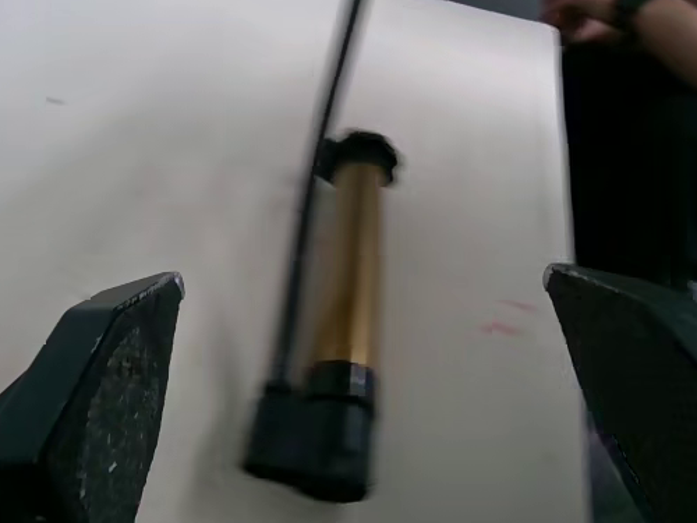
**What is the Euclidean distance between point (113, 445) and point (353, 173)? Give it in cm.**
23 centimetres

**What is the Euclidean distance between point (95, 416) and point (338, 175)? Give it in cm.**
24 centimetres

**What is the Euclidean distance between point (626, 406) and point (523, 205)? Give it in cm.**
29 centimetres

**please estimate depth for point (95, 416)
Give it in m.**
0.06 metres

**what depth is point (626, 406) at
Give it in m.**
0.08 metres

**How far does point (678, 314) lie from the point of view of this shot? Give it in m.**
0.07 metres

